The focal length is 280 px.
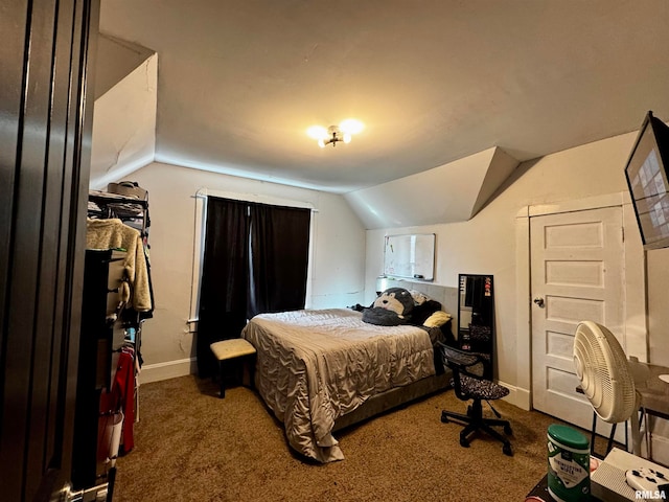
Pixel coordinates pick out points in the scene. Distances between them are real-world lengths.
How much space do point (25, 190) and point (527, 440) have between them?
3.16m

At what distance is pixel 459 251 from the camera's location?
3.51 metres

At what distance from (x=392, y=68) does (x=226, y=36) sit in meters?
0.88

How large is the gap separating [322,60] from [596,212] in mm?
2538

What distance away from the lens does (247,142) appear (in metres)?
2.65

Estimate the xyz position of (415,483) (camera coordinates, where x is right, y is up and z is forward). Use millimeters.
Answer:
(523, -1500, 1823)

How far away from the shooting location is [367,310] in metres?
3.54

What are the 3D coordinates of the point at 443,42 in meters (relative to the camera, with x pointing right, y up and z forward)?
(0.54, 1.02, 1.39)

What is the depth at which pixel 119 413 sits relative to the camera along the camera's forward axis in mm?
1833

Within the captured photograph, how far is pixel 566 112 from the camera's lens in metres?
1.98

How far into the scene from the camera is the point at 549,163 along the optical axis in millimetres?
2684

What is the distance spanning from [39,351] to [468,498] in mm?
2263

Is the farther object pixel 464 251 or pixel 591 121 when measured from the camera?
pixel 464 251

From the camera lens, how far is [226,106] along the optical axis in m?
2.01

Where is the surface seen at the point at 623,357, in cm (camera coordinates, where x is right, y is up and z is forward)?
(107, -39, 105)

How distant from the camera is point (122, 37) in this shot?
4.47 feet

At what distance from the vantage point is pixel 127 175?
122 inches

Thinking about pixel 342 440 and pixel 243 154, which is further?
pixel 243 154

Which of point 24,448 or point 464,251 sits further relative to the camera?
point 464,251

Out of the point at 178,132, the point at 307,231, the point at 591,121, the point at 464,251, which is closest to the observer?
the point at 591,121

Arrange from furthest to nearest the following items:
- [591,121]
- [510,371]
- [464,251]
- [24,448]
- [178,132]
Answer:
[464,251] → [510,371] → [178,132] → [591,121] → [24,448]

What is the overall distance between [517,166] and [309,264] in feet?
9.58

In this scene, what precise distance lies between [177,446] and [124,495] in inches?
17.3
